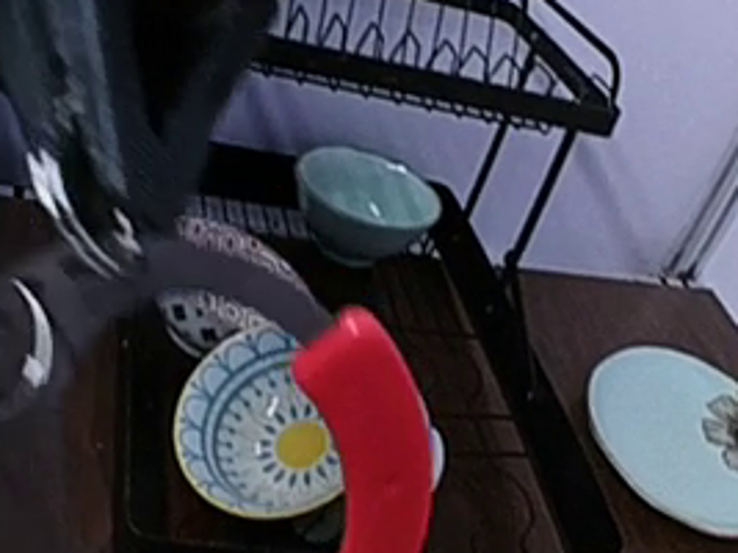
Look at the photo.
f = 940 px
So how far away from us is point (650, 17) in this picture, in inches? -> Estimated at 31.3 in.
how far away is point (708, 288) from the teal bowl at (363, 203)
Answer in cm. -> Close to 40.1 cm.
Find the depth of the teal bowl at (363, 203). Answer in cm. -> 76.1 cm.
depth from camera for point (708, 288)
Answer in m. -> 0.930 m from the camera.
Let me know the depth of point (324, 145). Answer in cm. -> 79.1 cm.
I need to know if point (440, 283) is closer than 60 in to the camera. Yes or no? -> yes
